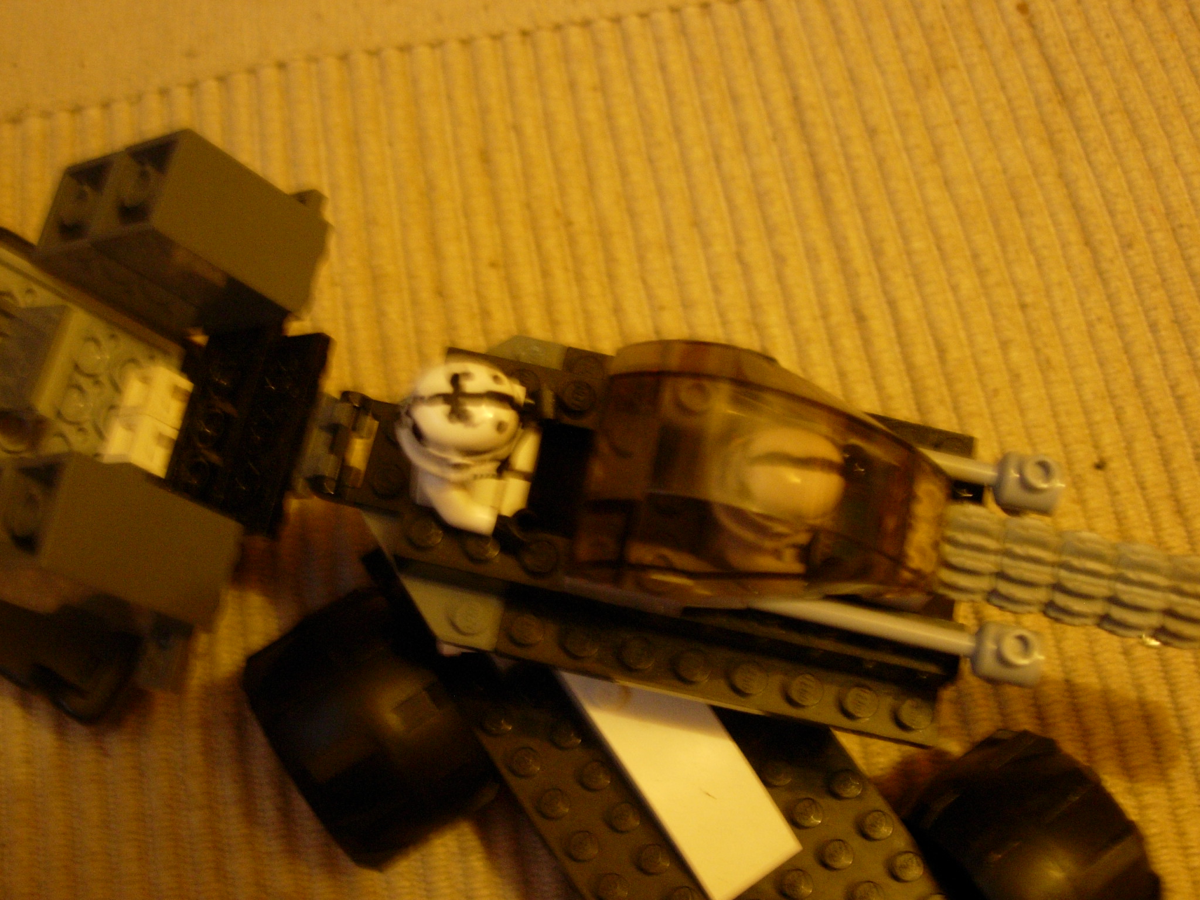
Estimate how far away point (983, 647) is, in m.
0.18
